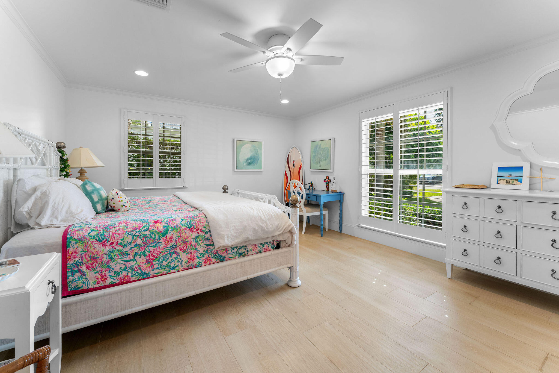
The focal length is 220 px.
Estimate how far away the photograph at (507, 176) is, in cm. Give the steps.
Edges: (491, 175), (529, 175)
Actual size ~ 40.4 cm
Size in the image = 529 - 491 = 38 px
Distance from the camera = focal length * actual size / size in the image = 220 * 40.4 / 38 = 233.9 cm
